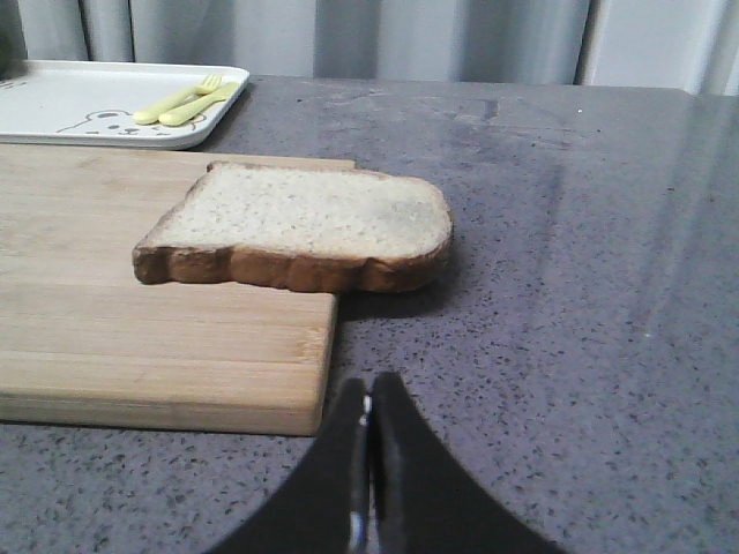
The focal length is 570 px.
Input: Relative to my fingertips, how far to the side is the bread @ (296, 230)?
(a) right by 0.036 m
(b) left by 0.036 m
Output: (b) left by 0.036 m
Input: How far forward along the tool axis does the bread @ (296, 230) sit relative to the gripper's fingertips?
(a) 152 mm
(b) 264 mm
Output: (a) 152 mm
